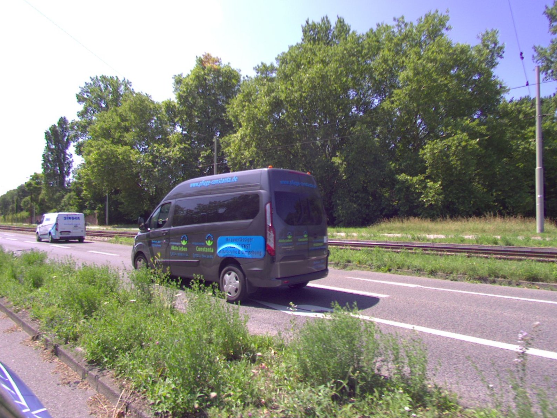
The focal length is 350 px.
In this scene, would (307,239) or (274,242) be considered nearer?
(307,239)

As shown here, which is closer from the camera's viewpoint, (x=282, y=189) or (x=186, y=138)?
(x=282, y=189)

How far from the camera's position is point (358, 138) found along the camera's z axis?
110ft

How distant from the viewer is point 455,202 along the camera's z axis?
3311cm

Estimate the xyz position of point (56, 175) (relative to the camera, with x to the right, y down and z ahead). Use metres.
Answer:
(-48.47, -7.24, 77.21)

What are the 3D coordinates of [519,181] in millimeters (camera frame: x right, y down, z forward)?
(23213, -2583, 32835)

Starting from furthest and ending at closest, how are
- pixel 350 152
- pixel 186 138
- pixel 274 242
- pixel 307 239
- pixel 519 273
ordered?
1. pixel 186 138
2. pixel 350 152
3. pixel 519 273
4. pixel 274 242
5. pixel 307 239

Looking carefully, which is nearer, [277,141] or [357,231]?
[357,231]

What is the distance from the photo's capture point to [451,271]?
920 cm

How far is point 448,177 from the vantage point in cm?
3160

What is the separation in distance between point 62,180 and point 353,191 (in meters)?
87.8

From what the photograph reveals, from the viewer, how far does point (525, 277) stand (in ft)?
26.6

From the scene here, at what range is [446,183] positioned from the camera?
104 feet

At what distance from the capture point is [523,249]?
1462 cm

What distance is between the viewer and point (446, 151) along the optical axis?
102ft

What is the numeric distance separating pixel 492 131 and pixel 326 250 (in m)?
36.1

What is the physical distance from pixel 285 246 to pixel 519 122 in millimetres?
36919

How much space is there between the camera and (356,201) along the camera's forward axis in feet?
18.3

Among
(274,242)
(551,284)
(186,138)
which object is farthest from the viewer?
(186,138)

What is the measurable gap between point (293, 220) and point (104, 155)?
158 feet

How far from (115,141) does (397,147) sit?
3981cm

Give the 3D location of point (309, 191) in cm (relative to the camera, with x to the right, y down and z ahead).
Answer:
(47, -26, 519)

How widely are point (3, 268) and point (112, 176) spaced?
44056 millimetres
